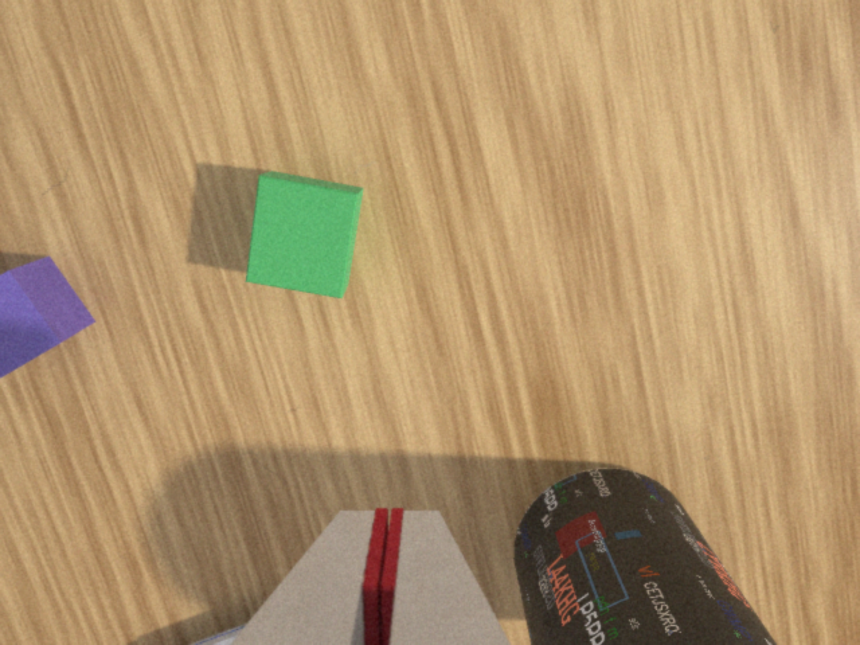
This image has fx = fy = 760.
Prompt: how do i move the hand so it points straight at the cube near (36,312), left/right and up/down
Answer in centimetres.
Response: left by 11.4 / up by 2.4

Prompt: Does aligning the hand with the point at (809,574) involve moving right?
Response: Yes

Prompt: How far apart are the fingertips and the block near (304,234) in centimetres?
Response: 11.5

Prompt: Tell me the gap between the fingertips and the point at (589,626). Answer in centimetres.
Response: 8.2

